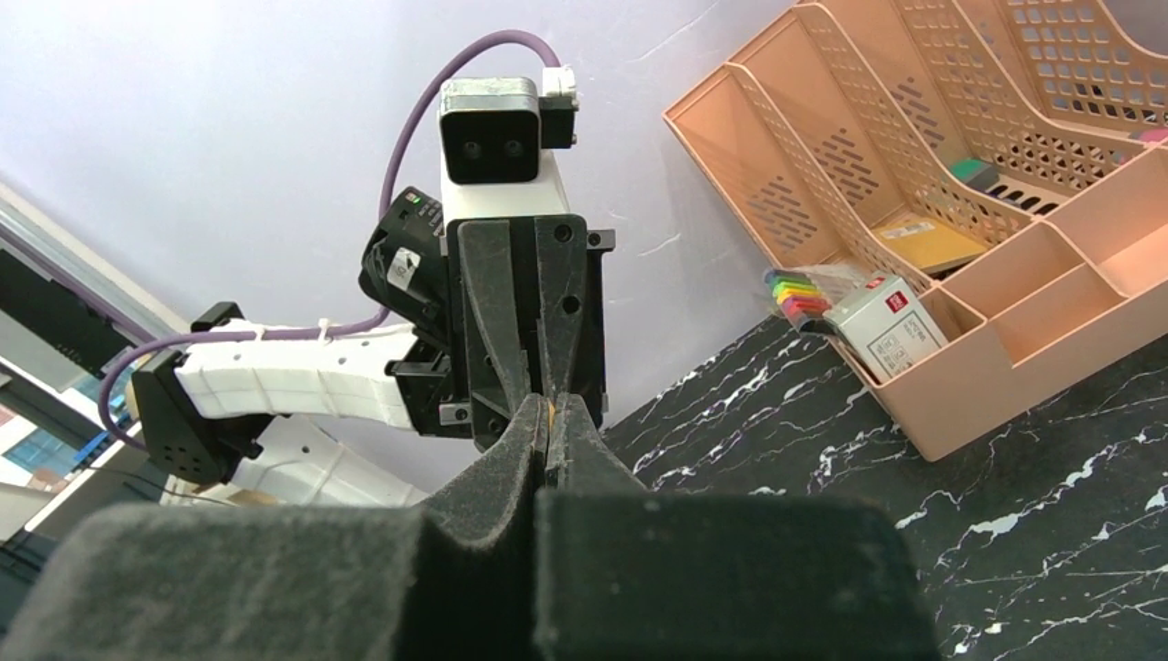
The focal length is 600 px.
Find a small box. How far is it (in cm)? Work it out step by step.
Position in the image: (882, 322)
Edge pixels: (859, 290), (912, 365)
Span in the image = sqrt((912 - 859)^2 + (365 - 290)^2) = 92 px
True span: about 6.7 cm
Depth = focal length * true span / span in the image = 600 * 6.7 / 92 = 43.7 cm
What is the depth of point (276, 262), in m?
0.74
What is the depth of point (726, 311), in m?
0.79
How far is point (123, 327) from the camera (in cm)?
73.4
